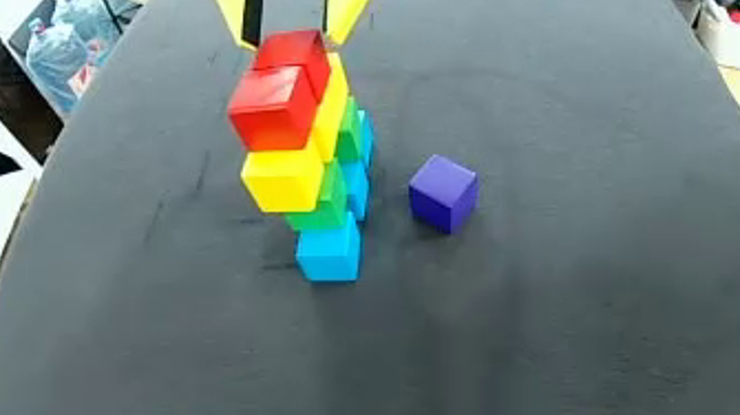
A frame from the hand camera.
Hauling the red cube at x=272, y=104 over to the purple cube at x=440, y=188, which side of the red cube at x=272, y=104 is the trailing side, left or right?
left

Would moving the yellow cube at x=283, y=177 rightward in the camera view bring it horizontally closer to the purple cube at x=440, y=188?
yes

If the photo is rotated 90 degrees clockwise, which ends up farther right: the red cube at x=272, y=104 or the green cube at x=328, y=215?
the red cube

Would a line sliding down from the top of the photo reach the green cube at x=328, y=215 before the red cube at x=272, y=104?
no

